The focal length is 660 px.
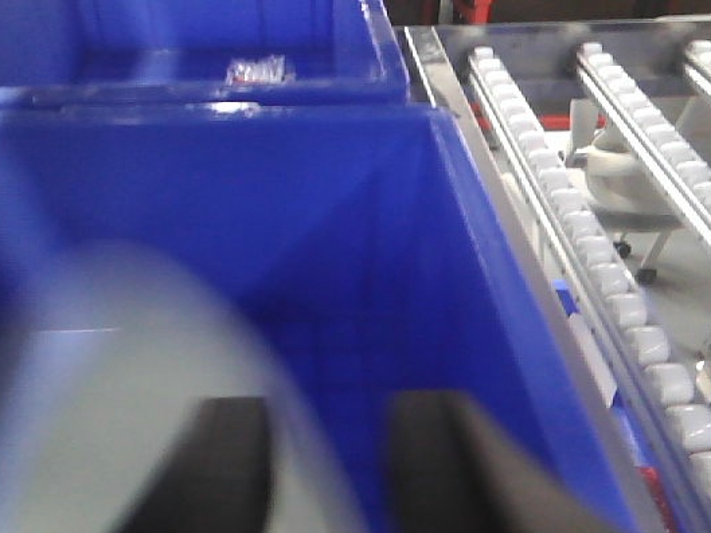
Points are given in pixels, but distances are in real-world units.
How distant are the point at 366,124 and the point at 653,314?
0.290 metres

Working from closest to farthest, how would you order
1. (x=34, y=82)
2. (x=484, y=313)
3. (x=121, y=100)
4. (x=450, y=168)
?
(x=484, y=313), (x=450, y=168), (x=121, y=100), (x=34, y=82)

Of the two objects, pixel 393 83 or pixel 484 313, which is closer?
pixel 484 313

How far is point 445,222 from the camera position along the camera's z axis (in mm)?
369

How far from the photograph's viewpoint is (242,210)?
1.430 feet

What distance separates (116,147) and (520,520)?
374 millimetres

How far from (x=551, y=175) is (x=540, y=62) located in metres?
0.317

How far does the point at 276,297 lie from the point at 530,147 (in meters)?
0.366

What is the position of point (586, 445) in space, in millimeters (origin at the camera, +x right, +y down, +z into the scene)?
(79, 61, 232)

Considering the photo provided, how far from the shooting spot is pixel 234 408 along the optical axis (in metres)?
0.106

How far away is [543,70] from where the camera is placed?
92.5 centimetres

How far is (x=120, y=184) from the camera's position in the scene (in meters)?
0.415

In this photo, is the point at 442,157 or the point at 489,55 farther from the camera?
the point at 489,55

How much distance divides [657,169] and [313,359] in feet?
1.545

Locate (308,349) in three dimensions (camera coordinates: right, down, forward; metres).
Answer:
(-0.034, 0.060, 0.475)

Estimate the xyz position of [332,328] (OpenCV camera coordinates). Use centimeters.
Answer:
(-1.7, 4.6, 49.3)

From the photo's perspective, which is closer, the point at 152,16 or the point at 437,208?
the point at 437,208

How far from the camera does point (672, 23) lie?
92.5 centimetres

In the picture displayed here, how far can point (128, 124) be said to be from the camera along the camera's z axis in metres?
0.391

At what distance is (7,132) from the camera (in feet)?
1.266

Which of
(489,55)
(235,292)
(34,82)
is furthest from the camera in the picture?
(489,55)

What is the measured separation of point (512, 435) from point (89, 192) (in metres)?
0.298

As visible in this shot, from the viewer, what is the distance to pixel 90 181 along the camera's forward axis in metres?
0.412
